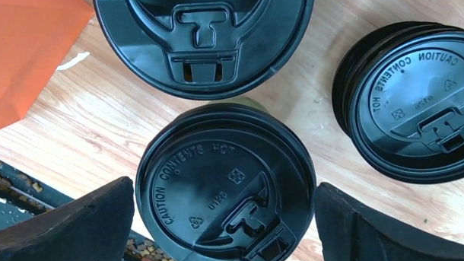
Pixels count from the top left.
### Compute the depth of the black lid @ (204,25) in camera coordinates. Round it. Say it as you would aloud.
Thirteen centimetres.

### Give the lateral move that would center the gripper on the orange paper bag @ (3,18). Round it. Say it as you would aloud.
Ten centimetres to the left.

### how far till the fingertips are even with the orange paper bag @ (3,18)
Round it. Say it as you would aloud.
Six centimetres.

